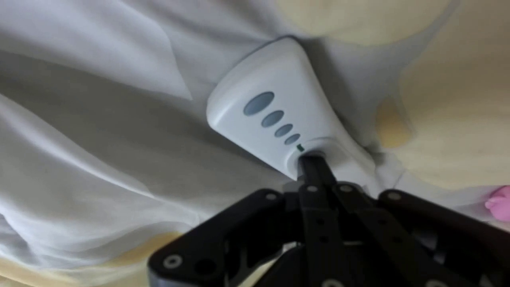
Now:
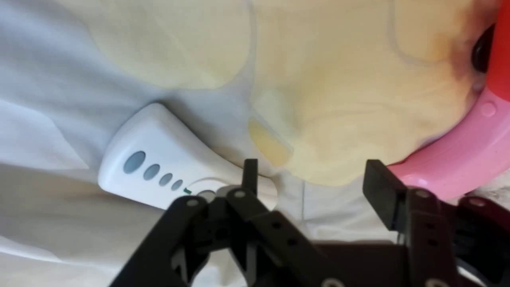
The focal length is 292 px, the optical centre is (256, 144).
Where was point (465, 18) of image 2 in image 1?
out of view
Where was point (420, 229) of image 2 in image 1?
on the gripper
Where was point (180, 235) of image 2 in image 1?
on the gripper
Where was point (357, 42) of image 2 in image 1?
out of view
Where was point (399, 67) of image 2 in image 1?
out of view
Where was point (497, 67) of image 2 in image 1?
out of view
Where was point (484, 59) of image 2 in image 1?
out of view
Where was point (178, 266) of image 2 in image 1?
on the gripper
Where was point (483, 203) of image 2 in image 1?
on the gripper
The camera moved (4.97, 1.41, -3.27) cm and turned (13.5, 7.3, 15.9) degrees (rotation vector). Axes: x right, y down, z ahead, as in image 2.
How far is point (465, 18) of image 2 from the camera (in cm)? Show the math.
Same point in image 1: out of view, so can't triangulate
Estimated depth ≈ 19.0 cm
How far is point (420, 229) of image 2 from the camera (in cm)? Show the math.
Same point in image 1: it moves with the camera, so can't triangulate
Estimated depth ≈ 9.3 cm
